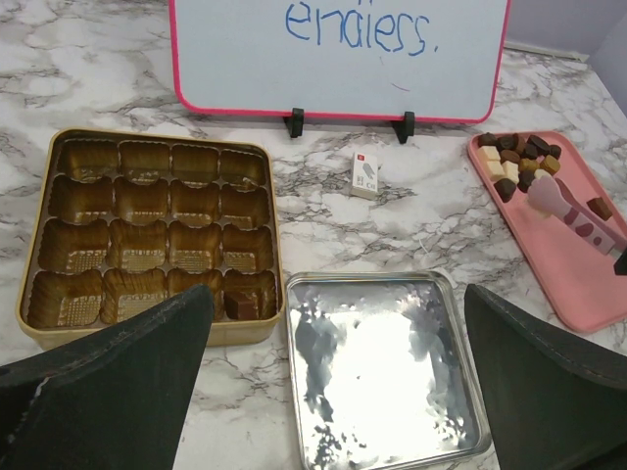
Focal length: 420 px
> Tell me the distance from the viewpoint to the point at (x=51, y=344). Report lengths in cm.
31.6
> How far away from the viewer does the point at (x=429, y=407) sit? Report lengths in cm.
38.9
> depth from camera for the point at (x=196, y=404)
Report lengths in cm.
34.7
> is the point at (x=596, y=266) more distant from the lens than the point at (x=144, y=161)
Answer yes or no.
Yes.
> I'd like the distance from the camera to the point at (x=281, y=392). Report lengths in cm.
36.7
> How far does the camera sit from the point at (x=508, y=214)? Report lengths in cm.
53.5
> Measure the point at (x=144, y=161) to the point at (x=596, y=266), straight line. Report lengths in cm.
56.9
